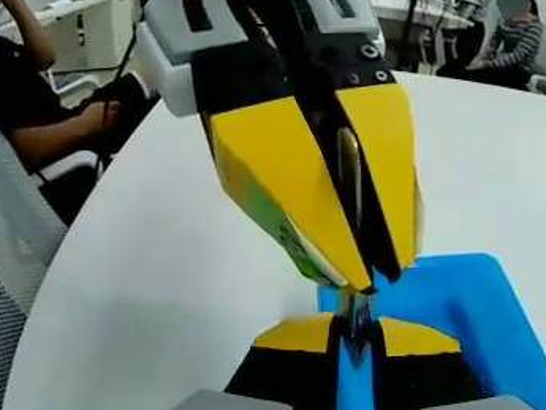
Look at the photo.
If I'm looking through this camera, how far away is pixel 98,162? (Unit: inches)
25.5 in.

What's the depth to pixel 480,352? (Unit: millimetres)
About 181 mm from the camera.

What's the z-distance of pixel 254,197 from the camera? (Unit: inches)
Its depth is about 3.0 in.

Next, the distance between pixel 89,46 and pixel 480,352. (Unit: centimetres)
It comes to 362.2 cm.

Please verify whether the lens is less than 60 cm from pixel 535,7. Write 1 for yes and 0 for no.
0

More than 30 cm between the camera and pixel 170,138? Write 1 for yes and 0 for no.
1

